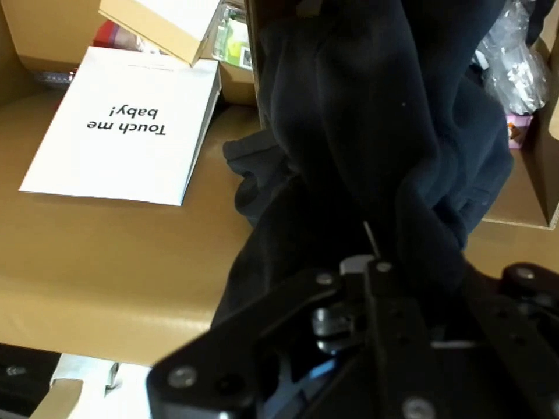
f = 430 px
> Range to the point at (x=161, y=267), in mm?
Roughly 568 mm from the viewpoint.
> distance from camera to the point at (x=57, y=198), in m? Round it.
About 0.65 m.
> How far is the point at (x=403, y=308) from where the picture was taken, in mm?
About 98 mm.
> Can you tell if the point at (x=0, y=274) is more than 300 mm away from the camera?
Yes
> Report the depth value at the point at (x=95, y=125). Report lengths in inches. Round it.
It's 27 in away.
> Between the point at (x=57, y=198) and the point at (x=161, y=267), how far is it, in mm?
~205 mm
